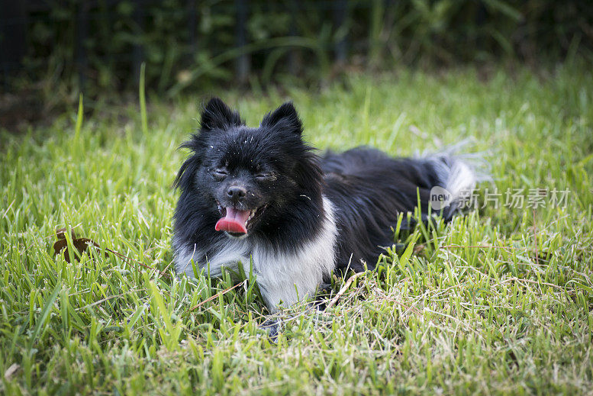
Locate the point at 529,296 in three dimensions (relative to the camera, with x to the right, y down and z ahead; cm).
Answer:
(117, 49, 280)

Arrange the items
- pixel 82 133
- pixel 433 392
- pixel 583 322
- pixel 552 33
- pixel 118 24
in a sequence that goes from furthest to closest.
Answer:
pixel 552 33 > pixel 118 24 > pixel 82 133 > pixel 583 322 > pixel 433 392

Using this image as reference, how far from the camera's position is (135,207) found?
3587mm

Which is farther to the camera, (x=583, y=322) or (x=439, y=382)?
(x=583, y=322)

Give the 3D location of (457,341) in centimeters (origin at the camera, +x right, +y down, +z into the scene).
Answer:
(73, 65, 253)

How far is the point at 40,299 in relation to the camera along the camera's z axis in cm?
257

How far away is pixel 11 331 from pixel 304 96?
15.1 ft

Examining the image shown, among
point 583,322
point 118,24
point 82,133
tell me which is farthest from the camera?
point 118,24

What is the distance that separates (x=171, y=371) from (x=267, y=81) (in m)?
5.25

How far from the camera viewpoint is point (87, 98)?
20.5 feet

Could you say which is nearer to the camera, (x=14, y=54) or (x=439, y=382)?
(x=439, y=382)

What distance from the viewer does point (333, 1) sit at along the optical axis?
7231 mm

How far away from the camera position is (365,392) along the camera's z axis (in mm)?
2142

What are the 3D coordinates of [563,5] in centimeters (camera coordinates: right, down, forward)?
(349, -251, 730)

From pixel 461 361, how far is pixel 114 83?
554 cm

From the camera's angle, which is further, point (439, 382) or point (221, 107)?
point (221, 107)

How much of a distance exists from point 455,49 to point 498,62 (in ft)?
2.01

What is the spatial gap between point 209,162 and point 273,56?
15.0ft

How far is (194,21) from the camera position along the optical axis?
6610mm

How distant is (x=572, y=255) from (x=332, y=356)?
169cm

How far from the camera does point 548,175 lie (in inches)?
167

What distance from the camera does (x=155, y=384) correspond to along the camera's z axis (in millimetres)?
2162

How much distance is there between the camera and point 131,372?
2.26 m
